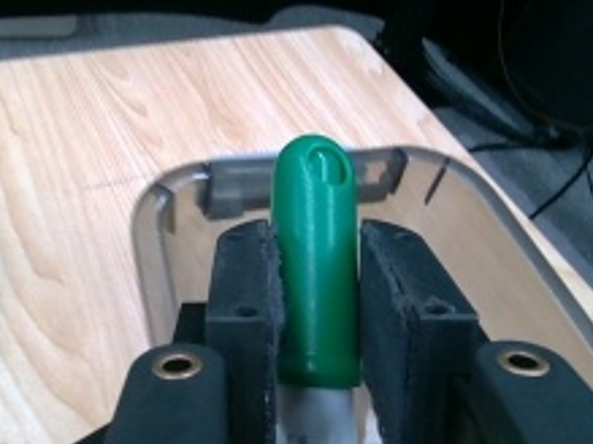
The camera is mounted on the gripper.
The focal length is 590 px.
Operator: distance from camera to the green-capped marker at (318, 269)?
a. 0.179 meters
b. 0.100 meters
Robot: b
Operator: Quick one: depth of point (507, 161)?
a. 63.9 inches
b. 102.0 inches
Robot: a
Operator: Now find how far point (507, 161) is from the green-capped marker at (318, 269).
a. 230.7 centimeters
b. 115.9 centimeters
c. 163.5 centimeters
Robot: c
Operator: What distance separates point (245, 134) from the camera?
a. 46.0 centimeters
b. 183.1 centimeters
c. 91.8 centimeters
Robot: a
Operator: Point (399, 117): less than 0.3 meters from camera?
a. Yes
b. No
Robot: b
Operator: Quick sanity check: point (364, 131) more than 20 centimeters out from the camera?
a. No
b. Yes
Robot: b
